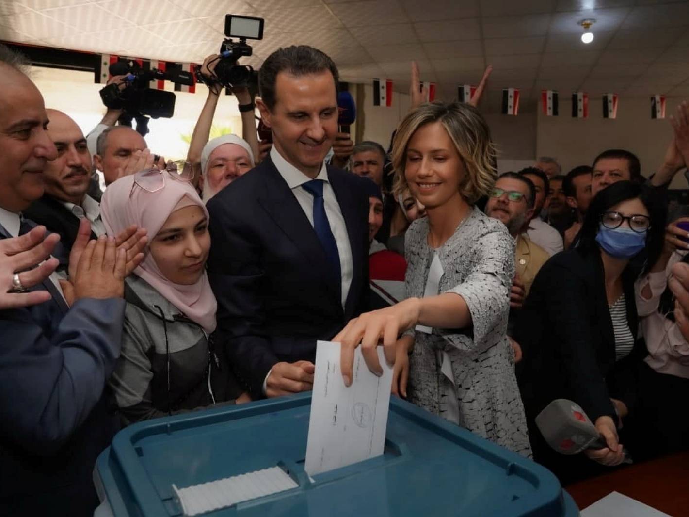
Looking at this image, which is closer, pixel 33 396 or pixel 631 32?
pixel 33 396

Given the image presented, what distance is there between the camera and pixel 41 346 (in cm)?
92

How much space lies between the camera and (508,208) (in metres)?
2.85

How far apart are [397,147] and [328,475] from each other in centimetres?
98

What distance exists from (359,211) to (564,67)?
734cm

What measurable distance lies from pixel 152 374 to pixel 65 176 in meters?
1.06

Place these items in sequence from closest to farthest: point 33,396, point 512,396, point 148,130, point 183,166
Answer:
point 33,396 → point 512,396 → point 183,166 → point 148,130

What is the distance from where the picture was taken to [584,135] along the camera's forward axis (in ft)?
35.0

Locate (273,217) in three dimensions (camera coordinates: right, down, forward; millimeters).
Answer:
(-192, -112, 1437)

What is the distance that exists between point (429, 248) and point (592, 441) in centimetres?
62

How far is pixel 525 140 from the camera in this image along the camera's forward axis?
1179 cm

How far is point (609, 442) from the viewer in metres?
1.60

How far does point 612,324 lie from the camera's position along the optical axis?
198 cm

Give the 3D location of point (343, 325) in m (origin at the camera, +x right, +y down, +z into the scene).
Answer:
(0.00, 0.19, 1.51)

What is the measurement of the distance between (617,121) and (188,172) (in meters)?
10.8

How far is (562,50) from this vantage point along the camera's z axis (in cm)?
685

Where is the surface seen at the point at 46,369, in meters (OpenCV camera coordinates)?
(-0.51, 0.19, 0.90)

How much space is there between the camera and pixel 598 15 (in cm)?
555

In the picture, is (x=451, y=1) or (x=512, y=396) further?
(x=451, y=1)

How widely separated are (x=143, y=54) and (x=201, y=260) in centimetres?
653

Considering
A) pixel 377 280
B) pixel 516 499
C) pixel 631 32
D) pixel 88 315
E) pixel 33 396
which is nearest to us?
pixel 516 499

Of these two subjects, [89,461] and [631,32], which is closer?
[89,461]

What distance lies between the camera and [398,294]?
201cm
